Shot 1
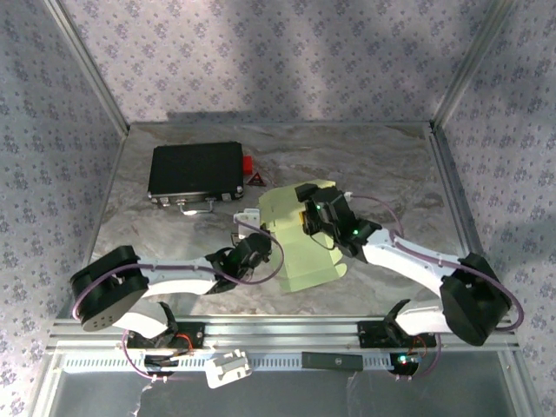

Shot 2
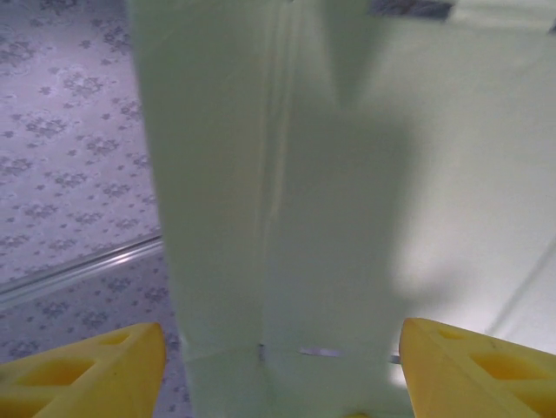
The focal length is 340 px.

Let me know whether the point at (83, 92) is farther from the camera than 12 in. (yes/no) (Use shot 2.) Yes.
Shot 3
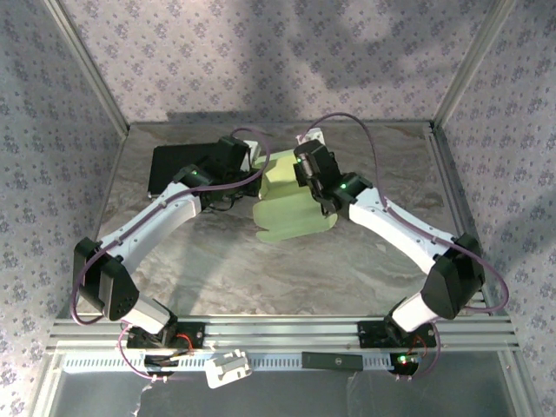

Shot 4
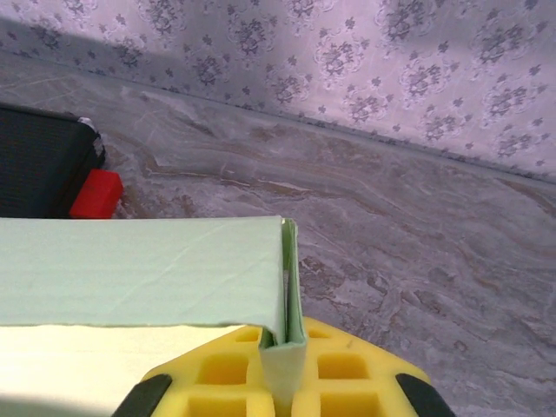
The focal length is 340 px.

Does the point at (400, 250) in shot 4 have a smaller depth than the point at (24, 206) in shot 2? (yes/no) Yes.
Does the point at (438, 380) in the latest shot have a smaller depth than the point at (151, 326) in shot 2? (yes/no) No.
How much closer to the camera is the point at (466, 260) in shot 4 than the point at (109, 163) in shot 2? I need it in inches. 7.4 in.
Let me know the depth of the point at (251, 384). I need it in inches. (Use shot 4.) 2.4 in.
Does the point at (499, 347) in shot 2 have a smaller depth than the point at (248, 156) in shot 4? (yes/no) Yes.
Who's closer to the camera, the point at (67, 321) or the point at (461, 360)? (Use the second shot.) The point at (461, 360).
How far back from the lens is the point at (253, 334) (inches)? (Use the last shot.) 3.2 in.
